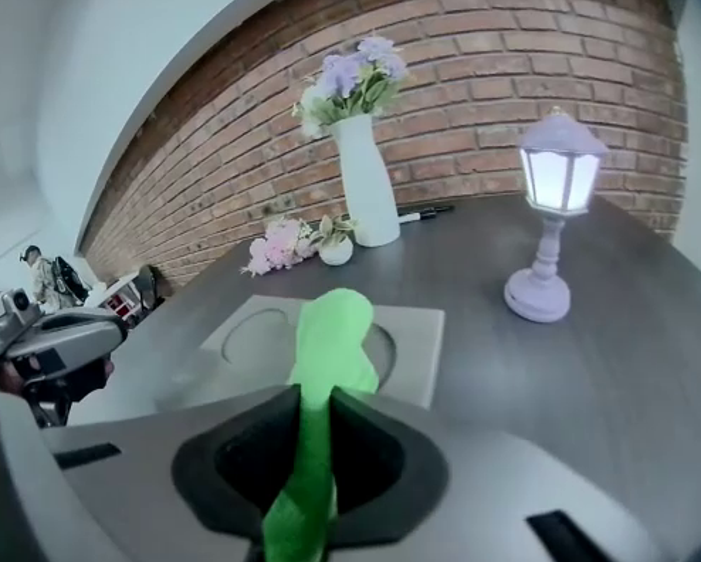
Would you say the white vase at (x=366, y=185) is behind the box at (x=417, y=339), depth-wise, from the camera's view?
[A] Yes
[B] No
A
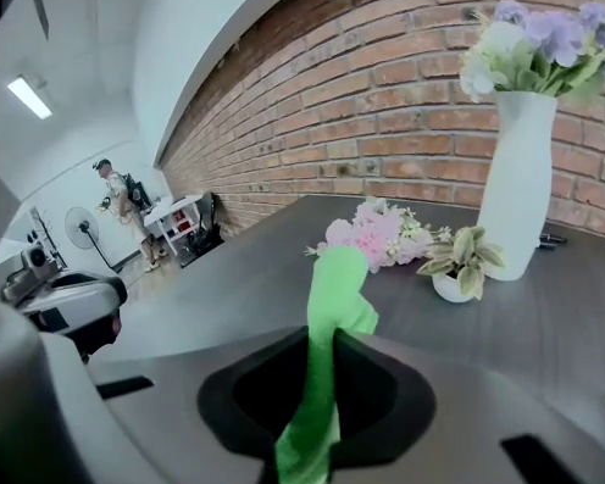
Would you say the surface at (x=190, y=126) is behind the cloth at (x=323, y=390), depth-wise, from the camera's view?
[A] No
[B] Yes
B
